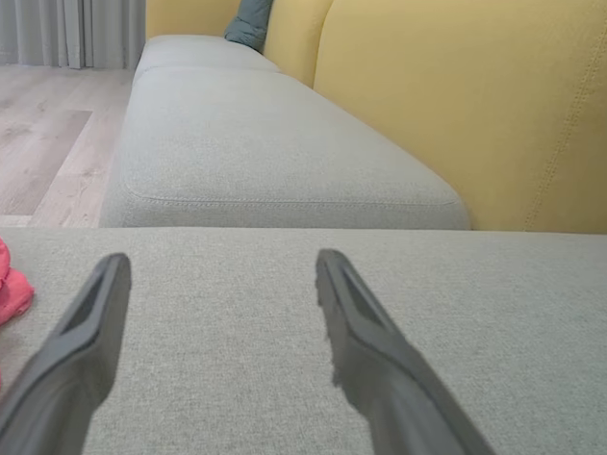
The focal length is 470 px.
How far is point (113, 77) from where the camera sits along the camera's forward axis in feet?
10.153

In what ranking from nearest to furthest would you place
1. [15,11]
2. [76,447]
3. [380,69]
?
[76,447], [380,69], [15,11]

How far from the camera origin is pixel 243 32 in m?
2.344

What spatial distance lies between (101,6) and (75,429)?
12.549 feet

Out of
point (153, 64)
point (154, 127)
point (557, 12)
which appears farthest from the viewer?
point (153, 64)

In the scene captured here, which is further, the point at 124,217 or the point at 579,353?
the point at 124,217

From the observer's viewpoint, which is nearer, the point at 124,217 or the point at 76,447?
the point at 76,447

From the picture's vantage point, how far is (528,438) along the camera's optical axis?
286 mm

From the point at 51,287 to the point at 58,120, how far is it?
77.94 inches

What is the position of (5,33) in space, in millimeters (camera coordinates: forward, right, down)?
(3070, -2146, -1423)

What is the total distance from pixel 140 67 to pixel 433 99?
1207 mm

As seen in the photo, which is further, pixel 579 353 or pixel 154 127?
pixel 154 127

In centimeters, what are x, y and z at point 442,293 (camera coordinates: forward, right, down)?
(40.7, 11.1, 5.4)

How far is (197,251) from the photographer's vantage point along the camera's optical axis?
430mm

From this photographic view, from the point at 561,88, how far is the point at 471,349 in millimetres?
494

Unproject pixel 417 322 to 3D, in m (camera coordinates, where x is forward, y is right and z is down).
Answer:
(0.365, 0.082, 0.070)

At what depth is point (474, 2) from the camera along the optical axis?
34.46 inches

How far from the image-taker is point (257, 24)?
2.328 m

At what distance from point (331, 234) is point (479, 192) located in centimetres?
40.5

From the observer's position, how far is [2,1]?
2.984 m

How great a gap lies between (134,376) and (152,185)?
1.367ft

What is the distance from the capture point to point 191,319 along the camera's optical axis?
32.8 cm

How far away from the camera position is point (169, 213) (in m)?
0.623
